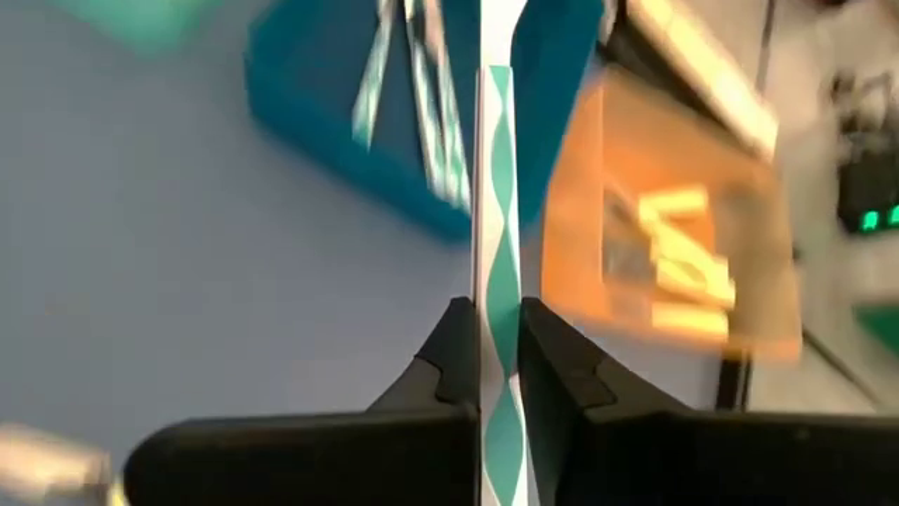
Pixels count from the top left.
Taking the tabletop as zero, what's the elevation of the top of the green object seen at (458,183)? 5.6 centimetres
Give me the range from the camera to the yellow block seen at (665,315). 41.2 centimetres
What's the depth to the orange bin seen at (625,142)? 42.4 centimetres
